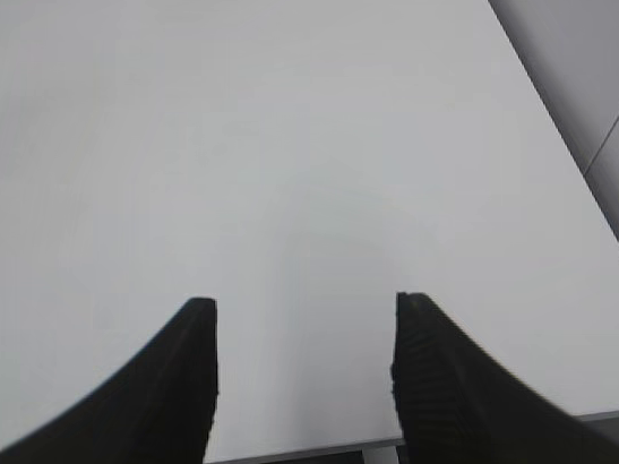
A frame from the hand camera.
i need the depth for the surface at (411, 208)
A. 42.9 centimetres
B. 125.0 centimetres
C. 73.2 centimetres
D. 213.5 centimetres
A

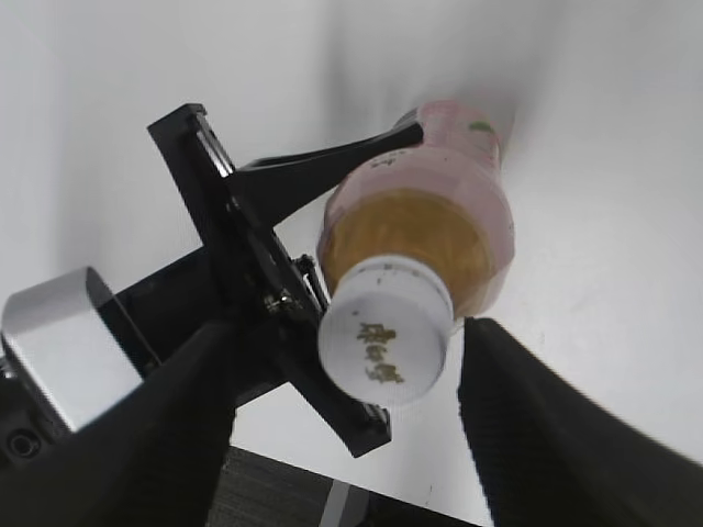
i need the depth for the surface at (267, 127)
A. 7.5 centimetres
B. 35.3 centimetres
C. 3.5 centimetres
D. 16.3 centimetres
B

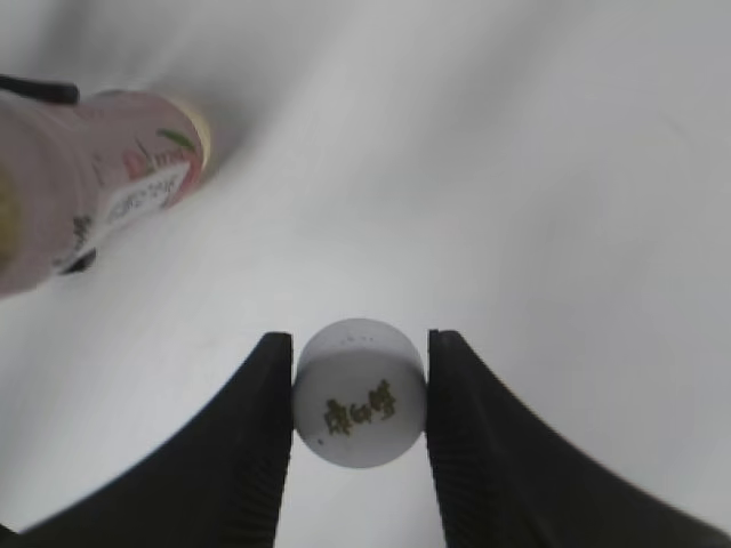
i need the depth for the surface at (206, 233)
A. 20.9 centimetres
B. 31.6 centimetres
B

